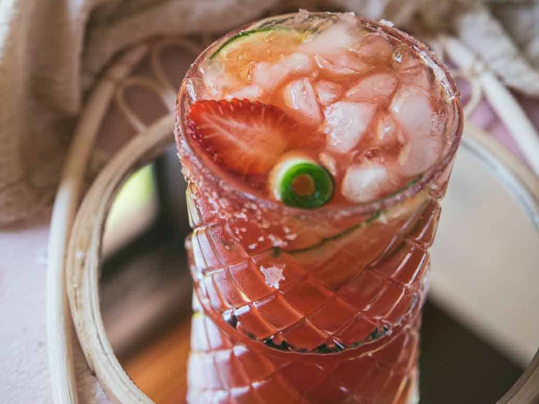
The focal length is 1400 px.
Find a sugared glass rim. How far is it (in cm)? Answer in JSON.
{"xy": [325, 209], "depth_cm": 39.9}
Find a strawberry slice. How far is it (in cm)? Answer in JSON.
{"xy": [242, 134], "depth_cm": 41.5}
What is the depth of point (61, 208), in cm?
50.4
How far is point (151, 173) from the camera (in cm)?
52.0
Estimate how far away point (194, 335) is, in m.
0.47
